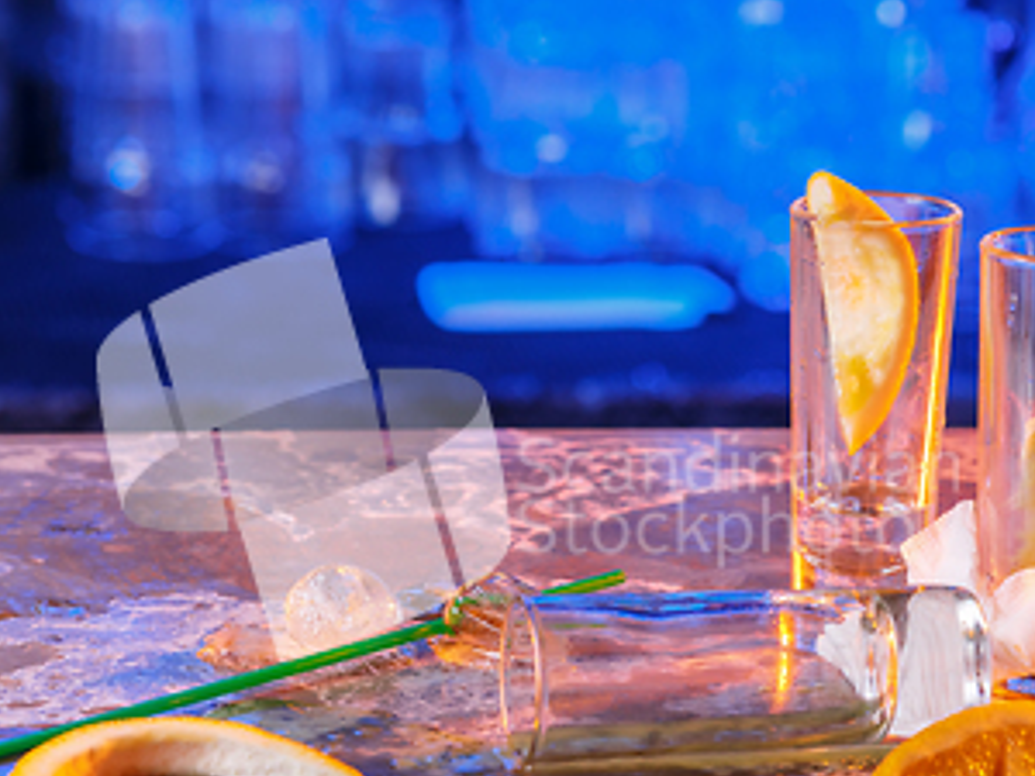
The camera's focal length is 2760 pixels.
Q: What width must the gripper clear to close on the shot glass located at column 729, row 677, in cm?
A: Best guess: 3.7 cm.
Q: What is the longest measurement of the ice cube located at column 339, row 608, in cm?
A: Roughly 2.6 cm.
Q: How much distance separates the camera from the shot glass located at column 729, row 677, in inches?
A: It's 22.9 in away.
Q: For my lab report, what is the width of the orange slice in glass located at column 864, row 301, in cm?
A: It's about 2.1 cm across.
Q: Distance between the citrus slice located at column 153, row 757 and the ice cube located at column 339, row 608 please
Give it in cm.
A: My estimate is 8.3 cm.
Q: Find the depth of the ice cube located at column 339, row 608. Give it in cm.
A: That's 63.9 cm.
